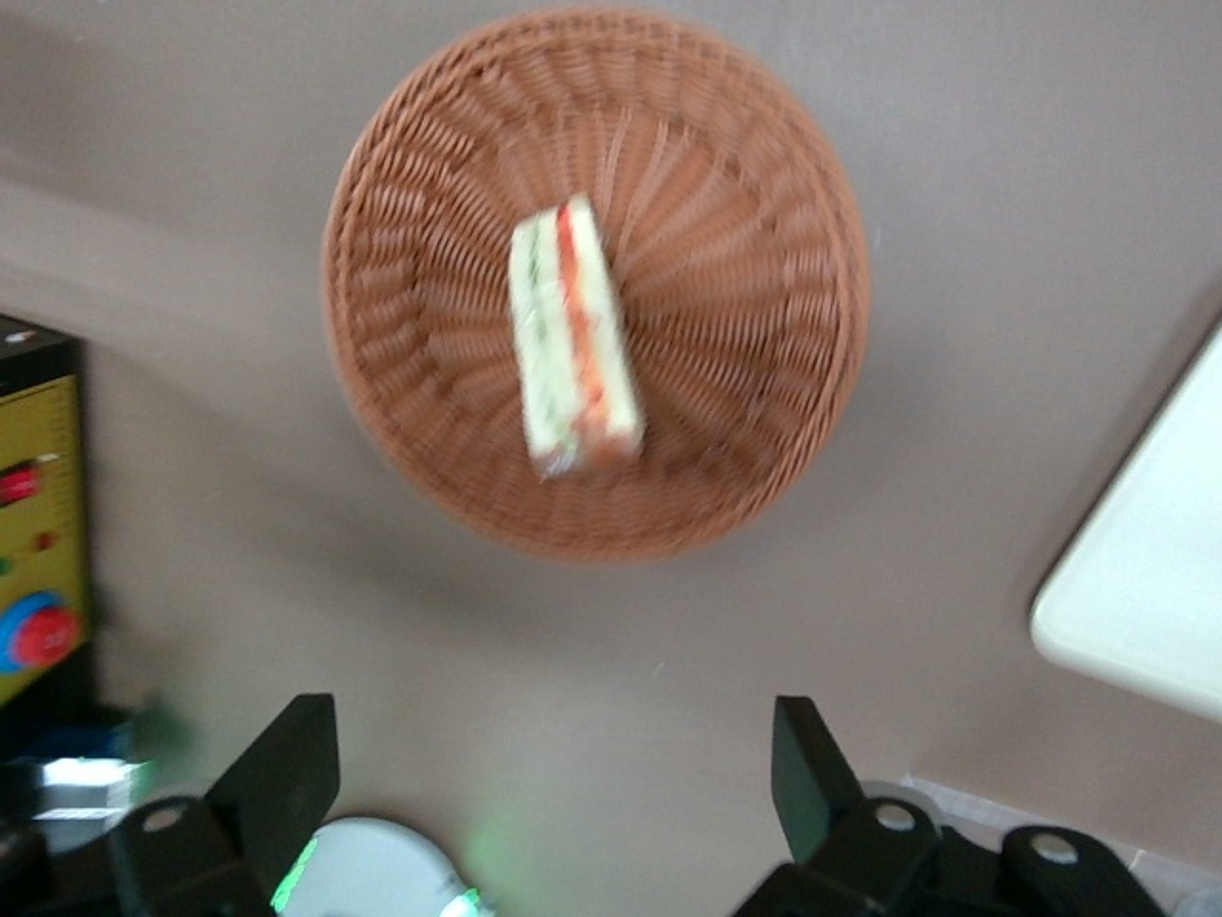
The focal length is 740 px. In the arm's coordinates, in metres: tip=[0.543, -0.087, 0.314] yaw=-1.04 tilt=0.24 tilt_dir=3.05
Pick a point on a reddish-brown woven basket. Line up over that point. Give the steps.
Reddish-brown woven basket: at (384, 230)
Spot straight below the gripper: (663, 377)
Offset right in the image ~ -0.156 m
Offset up in the image ~ 0.087 m
Image right, in the arm's axes = (cos(yaw), sin(yaw)) = (cos(-1.04), sin(-1.04)) = (0.506, -0.862)
Image up, in the arm's axes = (-sin(yaw), cos(yaw)) = (0.862, 0.506)
Move = offset right * image right + offset up * image up = -0.156 * (0.506, -0.862) + 0.087 * (0.862, 0.506) = (-0.004, 0.178) m
Target = tip + move = (0.543, -0.087) + (-0.004, 0.178) = (0.539, 0.091) m
Distance to move = sqrt((-0.004)**2 + 0.178**2) = 0.178 m
Lined up before moving (within 0.02 m)? 0.178 >= 0.02, so no
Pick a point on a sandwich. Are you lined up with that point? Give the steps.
Sandwich: at (575, 335)
Spot straight below the gripper: (663, 377)
Offset right in the image ~ -0.038 m
Offset up in the image ~ 0.040 m
Image right, in the arm's axes = (cos(yaw), sin(yaw)) = (cos(-1.04), sin(-1.04)) = (0.506, -0.862)
Image up, in the arm's axes = (-sin(yaw), cos(yaw)) = (0.862, 0.506)
Move = offset right * image right + offset up * image up = -0.038 * (0.506, -0.862) + 0.040 * (0.862, 0.506) = (0.015, 0.053) m
Target = tip + move = (0.543, -0.087) + (0.015, 0.053) = (0.558, -0.034) m
Distance to move = sqrt(0.015**2 + 0.053**2) = 0.055 m
Lined up (within 0.02 m)? 0.055 >= 0.02, so no
